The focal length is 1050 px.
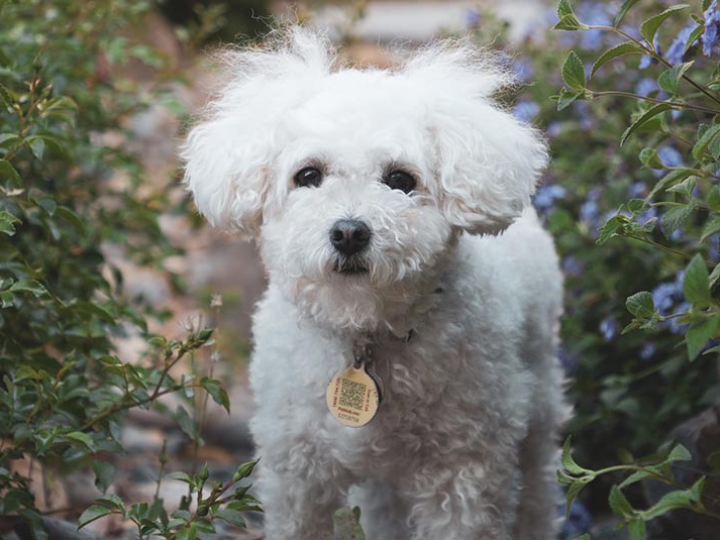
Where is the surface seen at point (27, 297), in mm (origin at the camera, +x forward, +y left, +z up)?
(2758, 870, -71)

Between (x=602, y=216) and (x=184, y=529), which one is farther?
(x=602, y=216)

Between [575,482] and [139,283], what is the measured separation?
4.23 metres

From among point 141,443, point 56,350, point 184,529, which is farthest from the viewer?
point 141,443

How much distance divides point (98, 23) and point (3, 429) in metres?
1.85

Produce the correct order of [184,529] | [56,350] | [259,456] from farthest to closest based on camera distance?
[56,350] → [259,456] → [184,529]

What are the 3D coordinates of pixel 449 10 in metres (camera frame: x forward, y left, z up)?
(14.17, -1.21, 3.49)

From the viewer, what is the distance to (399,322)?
98.6 inches

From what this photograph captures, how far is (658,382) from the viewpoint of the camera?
369 centimetres

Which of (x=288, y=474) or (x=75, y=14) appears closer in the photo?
(x=288, y=474)

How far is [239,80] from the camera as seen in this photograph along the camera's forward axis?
2.79m

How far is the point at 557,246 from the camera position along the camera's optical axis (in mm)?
4004

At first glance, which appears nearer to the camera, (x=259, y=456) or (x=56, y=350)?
(x=259, y=456)

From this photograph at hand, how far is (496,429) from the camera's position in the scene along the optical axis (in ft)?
8.49

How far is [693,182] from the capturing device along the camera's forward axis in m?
2.17

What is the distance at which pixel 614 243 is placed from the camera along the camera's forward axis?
3.75 m

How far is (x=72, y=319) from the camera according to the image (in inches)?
115

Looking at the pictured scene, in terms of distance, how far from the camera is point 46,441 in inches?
93.4

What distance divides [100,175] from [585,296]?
1864mm

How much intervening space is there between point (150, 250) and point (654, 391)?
1.92 metres

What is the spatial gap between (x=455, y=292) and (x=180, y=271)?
4.07 metres

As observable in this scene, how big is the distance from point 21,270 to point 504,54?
1571 millimetres

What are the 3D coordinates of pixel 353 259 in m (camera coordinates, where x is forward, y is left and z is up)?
(2.29, 0.01, 0.02)
